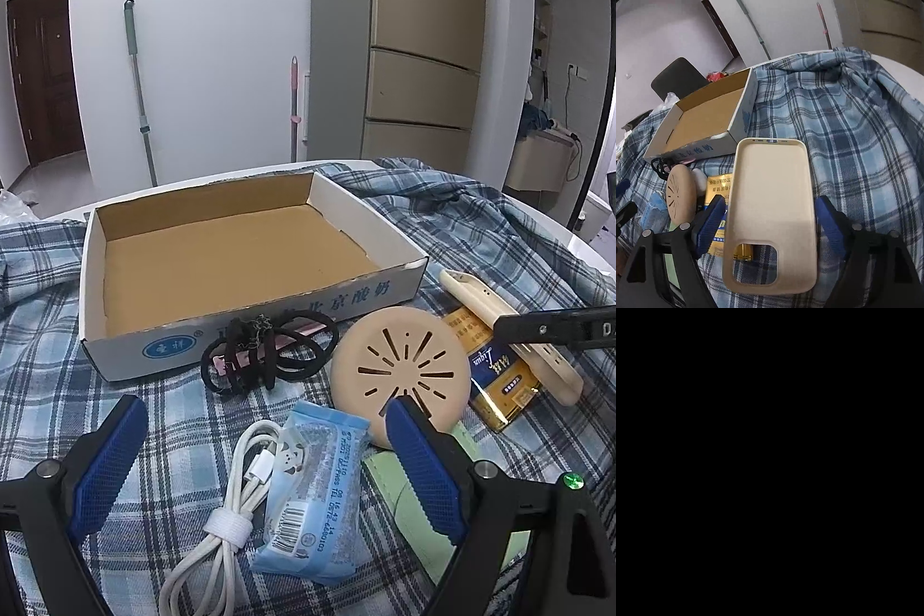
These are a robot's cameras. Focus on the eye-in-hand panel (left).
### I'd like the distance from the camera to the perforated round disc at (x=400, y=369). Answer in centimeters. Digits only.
17.9

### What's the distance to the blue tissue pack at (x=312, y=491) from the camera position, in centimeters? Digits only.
12.2

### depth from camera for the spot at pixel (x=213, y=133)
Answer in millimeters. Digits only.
1214

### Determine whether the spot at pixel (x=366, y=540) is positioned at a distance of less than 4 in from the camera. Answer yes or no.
No

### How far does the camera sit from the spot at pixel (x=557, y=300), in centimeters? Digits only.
28.5

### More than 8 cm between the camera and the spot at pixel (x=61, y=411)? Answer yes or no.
Yes

